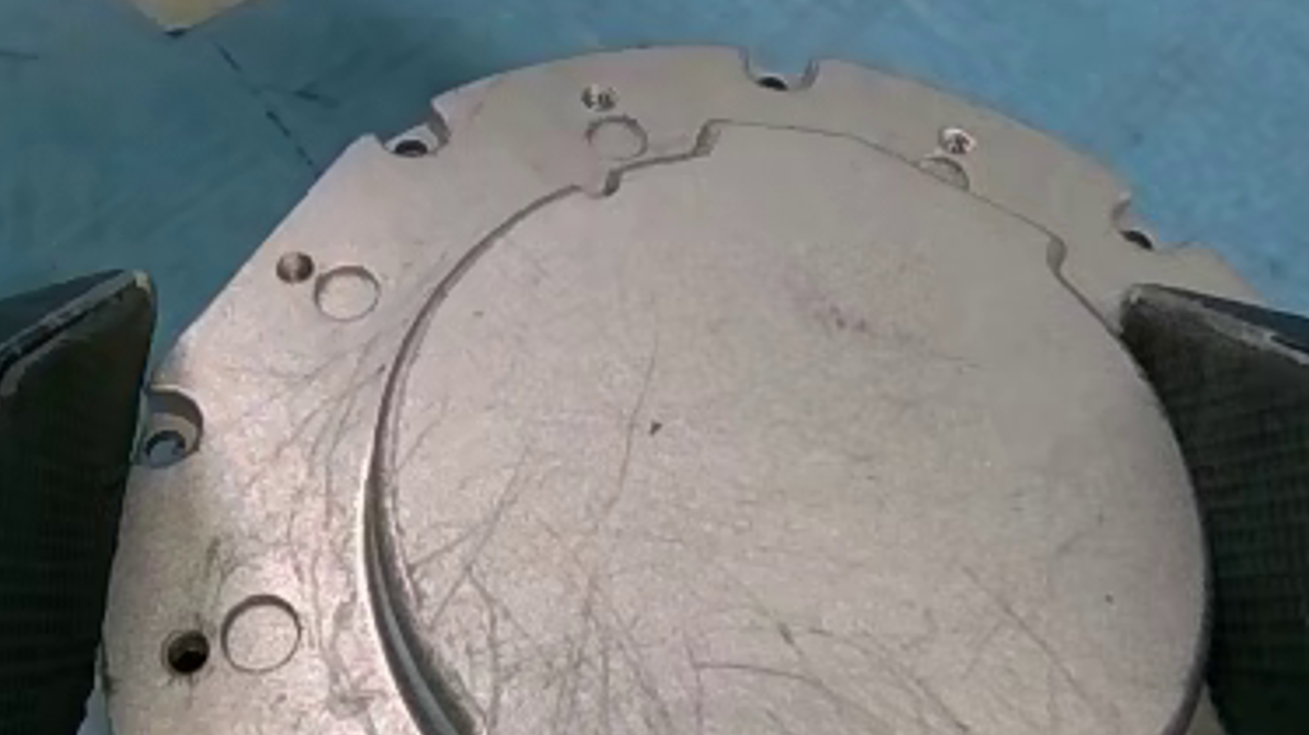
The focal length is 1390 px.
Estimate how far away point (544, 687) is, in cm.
8.0
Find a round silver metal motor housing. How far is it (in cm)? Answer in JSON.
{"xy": [663, 572], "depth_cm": 8.5}
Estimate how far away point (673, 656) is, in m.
0.081
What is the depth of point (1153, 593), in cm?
8.5
